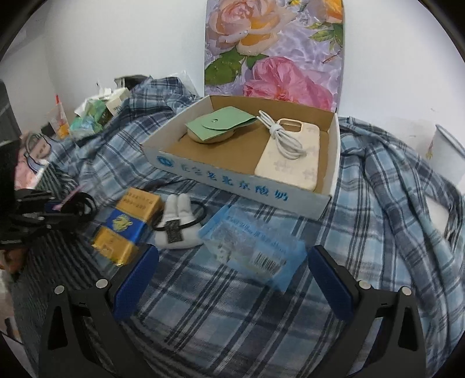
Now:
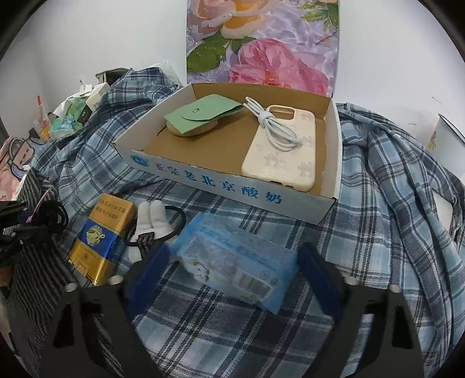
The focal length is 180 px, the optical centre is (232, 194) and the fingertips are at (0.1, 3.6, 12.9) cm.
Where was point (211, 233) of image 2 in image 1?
[235, 221]
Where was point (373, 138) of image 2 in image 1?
[370, 149]
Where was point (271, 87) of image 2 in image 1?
[281, 102]
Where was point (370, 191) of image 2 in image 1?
[366, 194]
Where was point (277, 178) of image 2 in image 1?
[284, 180]
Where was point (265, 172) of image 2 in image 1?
[274, 176]
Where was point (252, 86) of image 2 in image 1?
[264, 100]
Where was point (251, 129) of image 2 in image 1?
[263, 139]
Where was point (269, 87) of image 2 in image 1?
[280, 102]
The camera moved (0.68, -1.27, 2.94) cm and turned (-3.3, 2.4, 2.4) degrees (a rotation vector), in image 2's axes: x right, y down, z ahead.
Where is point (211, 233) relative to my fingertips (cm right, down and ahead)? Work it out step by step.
Same point in image 1: (235, 221)
Lens distortion: small
Without the rotation = (235, 221) rotated by (3.3, -2.4, -2.4) degrees = (228, 210)
Parallax in y = 210 − 233 = -23 px
Pixels from centre = 210 − 194 = 16 px
Depth = (focal length × move down − pixels from centre × move ahead) ÷ parallax = (180 × (-1.27) − 16 × 2.94) ÷ (-23) = (-228.6 − 47.04) ÷ (-23) = -275.64 ÷ (-23) = 12.0 cm
Right of the camera = (x − centre x) × depth ÷ focal length = (211 − 232) × 12.0 ÷ 180 = -1.4 cm
Down from the camera = (y − centre y) × depth ÷ focal length = (233 − 194) × 12.0 ÷ 180 = 2.6 cm
Offset = (right, down, depth) − fingertips = (-1.4, 2.6, 12.0) − (0.1, 3.6, 12.9) = (-1.5, -1.0, -0.9) cm
Is that point where the fingertips would close? maybe
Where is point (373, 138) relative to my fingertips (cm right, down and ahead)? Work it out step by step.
Same point in image 1: (370, 149)
Lens distortion: large, but it has little effect on this depth
Without the rotation = (370, 149) rotated by (3.3, -2.4, -2.4) degrees = (358, 134)
Parallax in x = 358 − 373 = -15 px
Pixels from centre = 358 − 232 = 126 px
Depth = (focal length × move right − pixels from centre × move ahead) ÷ parallax = (180 × 0.68 − 126 × 2.94) ÷ (-15) = (122.4 − 370.44) ÷ (-15) = -248.04 ÷ (-15) = 16.5 cm
Right of the camera ≈ 17.8 cm
Down from the camera ≈ -7.1 cm
Offset = (right, down, depth) − fingertips = (17.8, -7.1, 16.5) − (0.1, 3.6, 12.9) = (17.7, -10.7, 3.6) cm
Is that point where the fingertips would close? no
